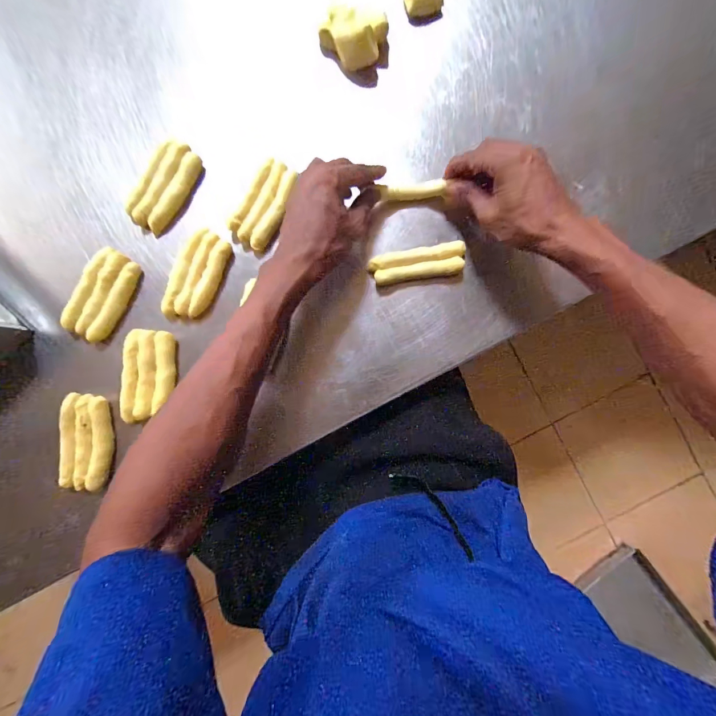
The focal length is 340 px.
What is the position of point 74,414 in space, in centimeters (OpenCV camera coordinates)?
(-32.0, 6.4, 38.6)

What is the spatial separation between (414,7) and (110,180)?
0.416m

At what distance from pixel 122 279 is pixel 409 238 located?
337 mm

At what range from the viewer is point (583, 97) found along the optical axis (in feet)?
1.377

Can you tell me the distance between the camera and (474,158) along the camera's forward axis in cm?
34.2

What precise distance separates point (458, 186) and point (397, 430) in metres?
0.298

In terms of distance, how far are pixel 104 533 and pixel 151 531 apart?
31 mm

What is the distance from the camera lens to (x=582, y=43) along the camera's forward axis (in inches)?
16.44

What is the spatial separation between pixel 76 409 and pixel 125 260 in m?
0.180

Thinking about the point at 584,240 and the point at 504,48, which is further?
the point at 504,48

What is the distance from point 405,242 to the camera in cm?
40.9

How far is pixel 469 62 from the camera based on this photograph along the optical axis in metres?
0.414

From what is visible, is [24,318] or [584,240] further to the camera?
[24,318]

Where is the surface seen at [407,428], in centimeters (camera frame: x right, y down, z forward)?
(6.6, 9.4, 45.4)

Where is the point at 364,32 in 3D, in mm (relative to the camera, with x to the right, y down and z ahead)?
(7, -361, 380)

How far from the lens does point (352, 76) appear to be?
0.412 metres

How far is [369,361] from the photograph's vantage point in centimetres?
40.4

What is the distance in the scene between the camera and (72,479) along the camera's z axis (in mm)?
386

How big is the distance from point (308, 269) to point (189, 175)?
226 millimetres

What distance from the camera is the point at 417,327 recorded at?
1.326ft
